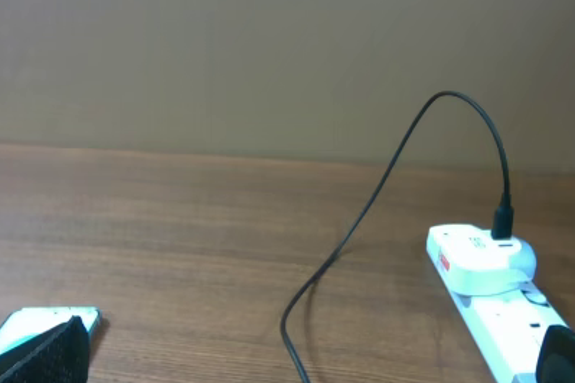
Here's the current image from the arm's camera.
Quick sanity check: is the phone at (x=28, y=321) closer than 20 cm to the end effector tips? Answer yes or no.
No
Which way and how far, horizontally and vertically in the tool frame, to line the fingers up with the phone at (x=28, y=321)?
Left: 21.2 cm and down: 16.9 cm
